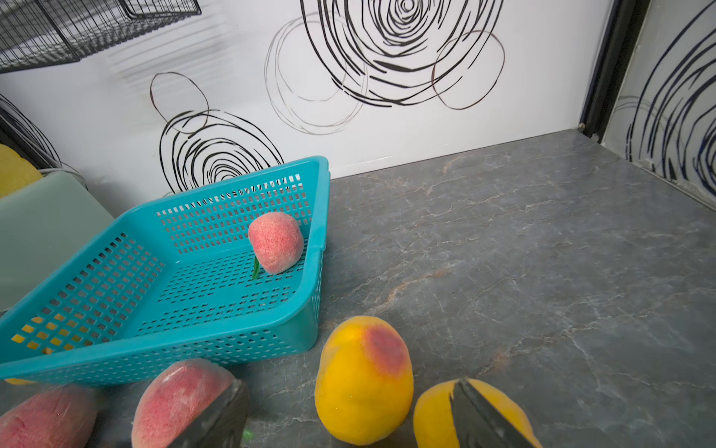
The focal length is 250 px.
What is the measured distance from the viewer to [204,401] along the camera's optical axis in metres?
0.19

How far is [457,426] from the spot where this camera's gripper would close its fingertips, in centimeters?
4.1

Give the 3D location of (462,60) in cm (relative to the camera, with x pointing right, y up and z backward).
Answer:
(20.0, 27.0, -44.4)

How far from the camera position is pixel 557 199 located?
331mm

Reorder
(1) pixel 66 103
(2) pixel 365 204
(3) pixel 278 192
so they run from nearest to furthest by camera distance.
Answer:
(3) pixel 278 192, (2) pixel 365 204, (1) pixel 66 103

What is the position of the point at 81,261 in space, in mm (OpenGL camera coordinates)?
(-353, -47, -327)

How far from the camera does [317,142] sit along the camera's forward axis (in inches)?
21.65

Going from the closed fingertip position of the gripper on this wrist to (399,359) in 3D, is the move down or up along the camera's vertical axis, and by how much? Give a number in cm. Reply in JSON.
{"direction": "down", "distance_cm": 3.9}

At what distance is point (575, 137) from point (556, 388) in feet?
1.36

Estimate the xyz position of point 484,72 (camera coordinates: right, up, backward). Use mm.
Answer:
(242, 253, -450)

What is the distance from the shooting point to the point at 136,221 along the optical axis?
0.41 metres

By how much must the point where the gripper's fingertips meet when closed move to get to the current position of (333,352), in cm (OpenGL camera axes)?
(-1.3, -3.6, -8.6)

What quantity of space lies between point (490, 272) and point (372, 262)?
138 mm

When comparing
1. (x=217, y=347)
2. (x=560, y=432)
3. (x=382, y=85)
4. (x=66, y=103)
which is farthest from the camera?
(x=66, y=103)

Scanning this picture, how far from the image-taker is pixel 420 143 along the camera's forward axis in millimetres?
526

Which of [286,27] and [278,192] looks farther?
[286,27]

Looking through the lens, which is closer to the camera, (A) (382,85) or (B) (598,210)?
(B) (598,210)

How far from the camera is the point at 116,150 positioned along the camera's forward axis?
0.60 meters

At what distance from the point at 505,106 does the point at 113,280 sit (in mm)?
701

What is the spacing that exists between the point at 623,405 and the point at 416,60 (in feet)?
1.59

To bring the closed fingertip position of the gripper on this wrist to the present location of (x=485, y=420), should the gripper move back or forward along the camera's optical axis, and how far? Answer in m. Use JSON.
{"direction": "back", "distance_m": 0.025}

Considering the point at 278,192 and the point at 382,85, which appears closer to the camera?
the point at 278,192

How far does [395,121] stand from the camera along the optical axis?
510mm

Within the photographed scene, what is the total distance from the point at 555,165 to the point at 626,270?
0.641 ft

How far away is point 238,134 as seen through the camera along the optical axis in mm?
558

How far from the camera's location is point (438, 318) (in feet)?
0.83

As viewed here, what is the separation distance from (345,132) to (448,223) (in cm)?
29.6
